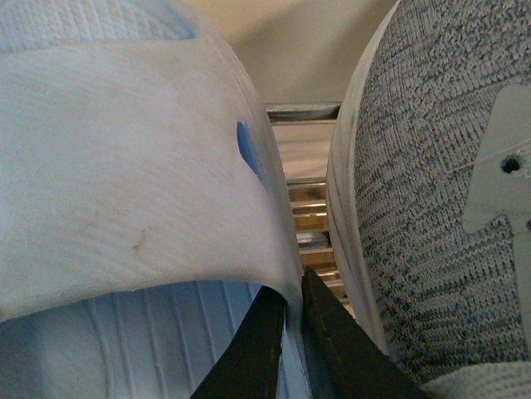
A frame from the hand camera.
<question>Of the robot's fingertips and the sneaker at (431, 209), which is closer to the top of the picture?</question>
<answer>The sneaker at (431, 209).</answer>
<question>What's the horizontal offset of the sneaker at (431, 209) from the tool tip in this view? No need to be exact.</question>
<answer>Right 4 cm.</answer>
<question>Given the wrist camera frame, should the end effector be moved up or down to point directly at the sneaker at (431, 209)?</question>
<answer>Up.</answer>
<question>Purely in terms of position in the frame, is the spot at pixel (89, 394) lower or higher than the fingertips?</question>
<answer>Lower.</answer>
